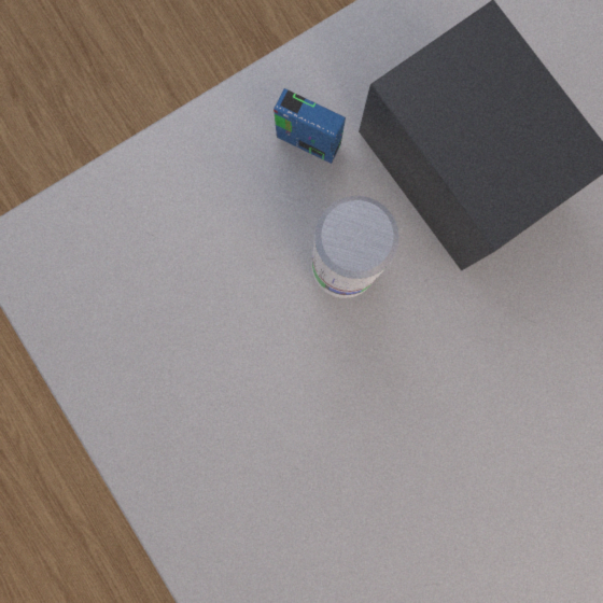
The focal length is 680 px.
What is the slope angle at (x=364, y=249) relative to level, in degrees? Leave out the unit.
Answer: 0
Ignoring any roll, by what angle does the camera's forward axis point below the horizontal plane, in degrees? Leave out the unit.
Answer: 85
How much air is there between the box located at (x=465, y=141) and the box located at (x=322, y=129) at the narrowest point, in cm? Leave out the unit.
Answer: 2
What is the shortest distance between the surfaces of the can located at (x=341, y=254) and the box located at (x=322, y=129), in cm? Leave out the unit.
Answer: 6
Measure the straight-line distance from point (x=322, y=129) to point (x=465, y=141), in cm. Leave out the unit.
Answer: 10
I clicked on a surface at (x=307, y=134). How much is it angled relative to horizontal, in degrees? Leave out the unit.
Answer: 90
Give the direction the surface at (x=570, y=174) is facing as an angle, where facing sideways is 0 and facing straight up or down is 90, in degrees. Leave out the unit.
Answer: 90
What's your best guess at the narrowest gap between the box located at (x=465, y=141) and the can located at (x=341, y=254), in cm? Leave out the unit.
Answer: 5
